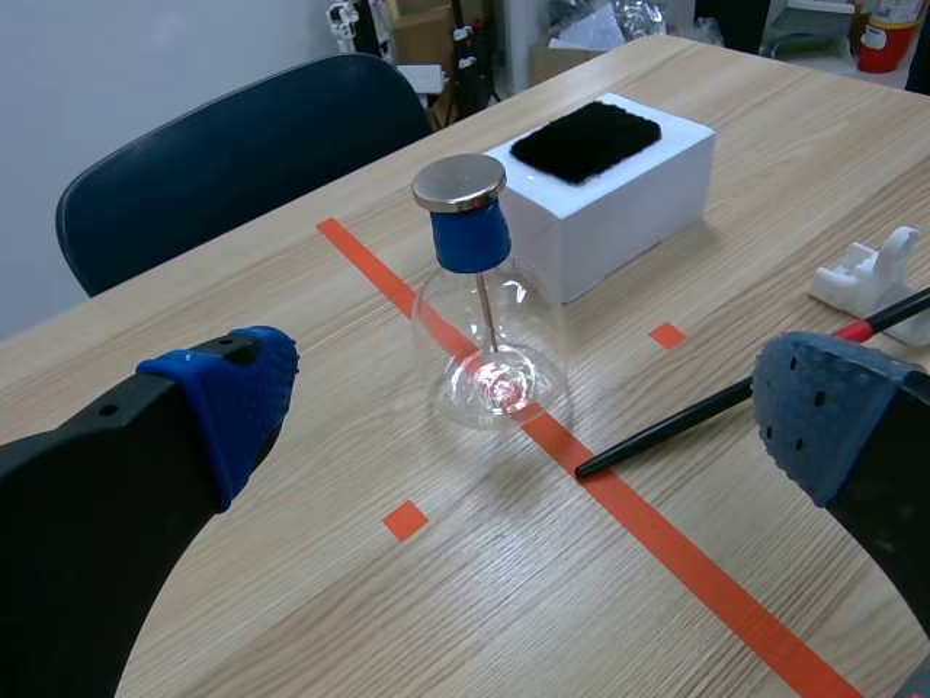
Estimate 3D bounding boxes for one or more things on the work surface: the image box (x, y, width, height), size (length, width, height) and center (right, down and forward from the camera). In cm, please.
clear glass bottle: [413, 154, 154, 275], [8.5, 5.5, 15.5], [1.1, -2.0, 32.4] cm

